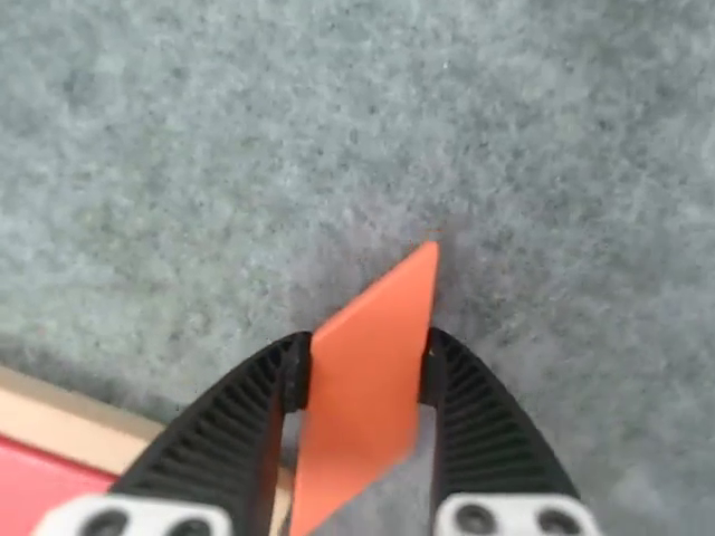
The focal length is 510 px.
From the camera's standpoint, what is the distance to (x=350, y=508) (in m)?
0.132

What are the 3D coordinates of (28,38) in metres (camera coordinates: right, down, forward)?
(-0.069, -0.048, 0.109)

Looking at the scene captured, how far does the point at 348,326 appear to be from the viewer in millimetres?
110

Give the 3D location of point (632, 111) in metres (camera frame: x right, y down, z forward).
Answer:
(0.066, -0.035, 0.119)

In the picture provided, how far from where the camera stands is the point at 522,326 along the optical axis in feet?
0.412

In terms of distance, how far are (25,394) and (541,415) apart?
0.122 meters

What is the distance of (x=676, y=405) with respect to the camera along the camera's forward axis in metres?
0.131

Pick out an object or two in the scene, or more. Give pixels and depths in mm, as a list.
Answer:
- red triangle (35, 491): 113 mm

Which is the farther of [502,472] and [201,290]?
[201,290]

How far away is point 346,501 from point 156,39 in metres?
0.119

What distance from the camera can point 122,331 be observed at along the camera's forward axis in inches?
4.71

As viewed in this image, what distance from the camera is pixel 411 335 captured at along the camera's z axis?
0.366 ft

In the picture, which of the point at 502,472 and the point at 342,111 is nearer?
the point at 502,472

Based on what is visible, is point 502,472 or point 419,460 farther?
point 419,460

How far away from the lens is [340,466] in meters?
0.117

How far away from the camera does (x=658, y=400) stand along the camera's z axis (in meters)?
0.131

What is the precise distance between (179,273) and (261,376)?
3.2 centimetres
